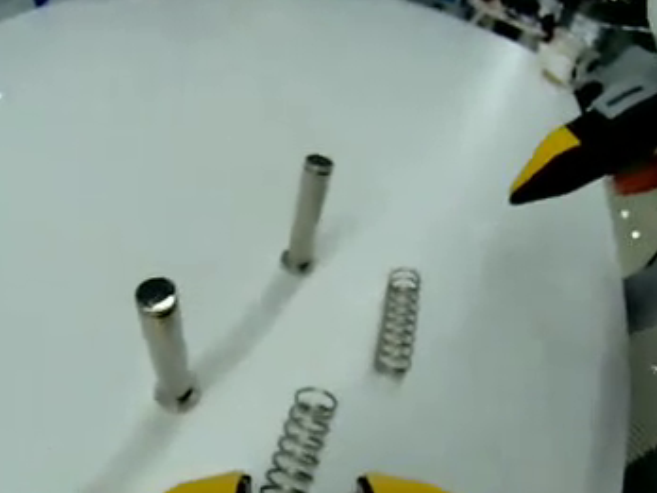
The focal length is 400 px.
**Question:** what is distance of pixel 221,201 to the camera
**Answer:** 0.216 m

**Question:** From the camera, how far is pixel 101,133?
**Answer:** 0.250 m

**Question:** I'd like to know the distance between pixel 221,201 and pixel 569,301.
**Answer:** 0.220 m

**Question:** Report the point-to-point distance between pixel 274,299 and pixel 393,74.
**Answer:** 0.392 m

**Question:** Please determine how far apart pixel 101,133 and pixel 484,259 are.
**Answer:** 0.273 m

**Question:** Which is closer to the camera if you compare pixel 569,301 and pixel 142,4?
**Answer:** pixel 569,301

